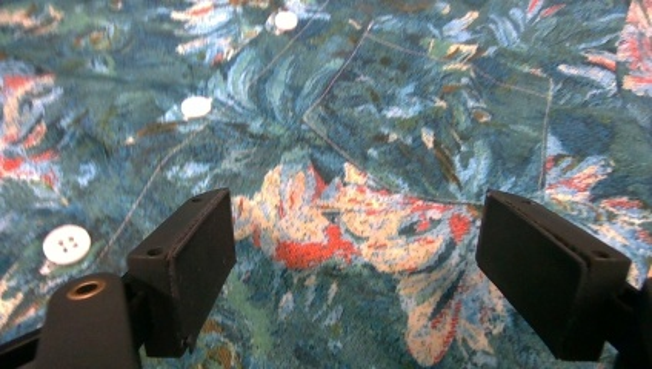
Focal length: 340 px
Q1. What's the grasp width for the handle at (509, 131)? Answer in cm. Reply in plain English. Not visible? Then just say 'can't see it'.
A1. can't see it

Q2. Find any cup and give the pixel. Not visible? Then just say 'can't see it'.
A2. can't see it

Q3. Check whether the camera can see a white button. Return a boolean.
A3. true

